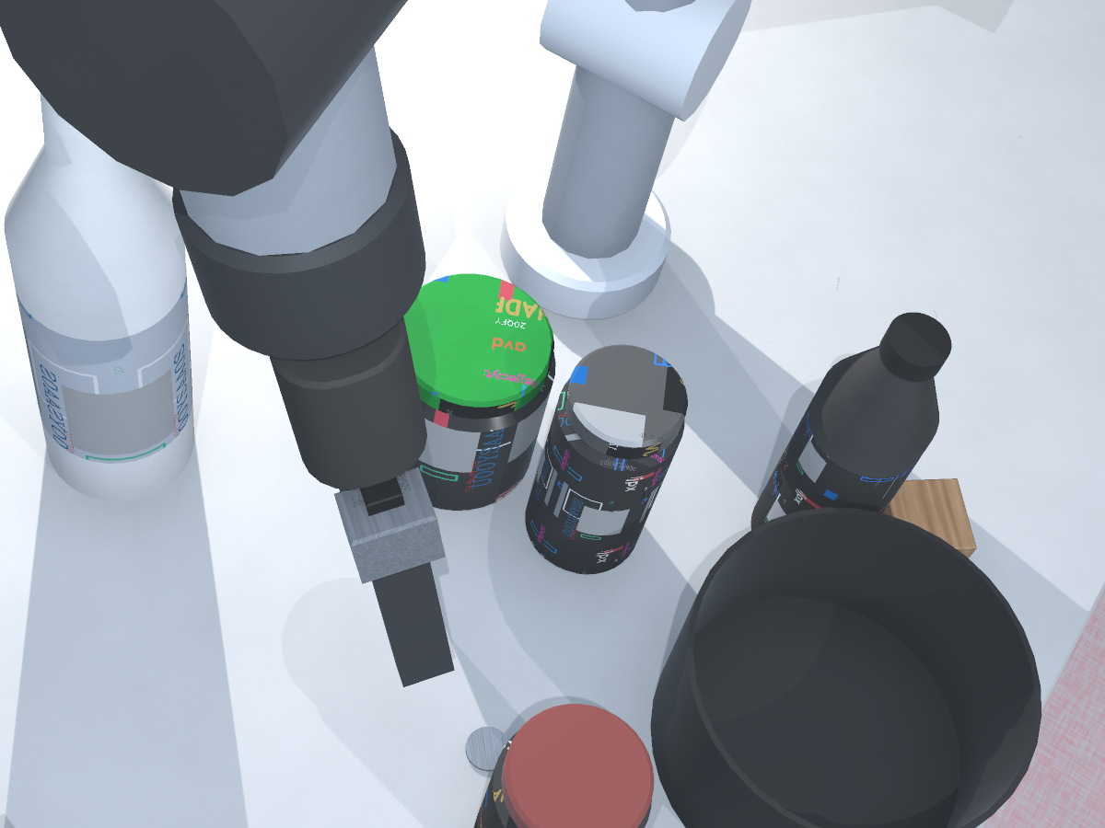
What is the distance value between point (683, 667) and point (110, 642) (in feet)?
0.933

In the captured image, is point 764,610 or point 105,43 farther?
point 764,610

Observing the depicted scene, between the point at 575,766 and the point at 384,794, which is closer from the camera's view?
the point at 575,766

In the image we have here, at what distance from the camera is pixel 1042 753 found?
5.578 ft

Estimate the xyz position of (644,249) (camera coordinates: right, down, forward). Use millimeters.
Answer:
(53, -95, 966)

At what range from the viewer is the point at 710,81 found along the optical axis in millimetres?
852

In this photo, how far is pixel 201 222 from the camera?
0.422m

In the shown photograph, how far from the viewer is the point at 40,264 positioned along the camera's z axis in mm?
709

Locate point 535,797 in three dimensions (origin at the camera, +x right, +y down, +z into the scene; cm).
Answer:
(-0.7, 16.3, 71.3)

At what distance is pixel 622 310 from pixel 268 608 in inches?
10.77

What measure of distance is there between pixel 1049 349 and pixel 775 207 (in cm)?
18.7

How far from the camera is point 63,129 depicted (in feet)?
2.167

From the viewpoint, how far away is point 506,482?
0.886 meters

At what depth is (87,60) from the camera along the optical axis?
1.188ft

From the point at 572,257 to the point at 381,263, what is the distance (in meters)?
0.528

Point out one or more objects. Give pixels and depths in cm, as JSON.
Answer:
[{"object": "coin", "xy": [485, 747], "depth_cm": 83.0}]

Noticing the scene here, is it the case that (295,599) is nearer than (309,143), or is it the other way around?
(309,143)

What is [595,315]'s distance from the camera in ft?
3.183
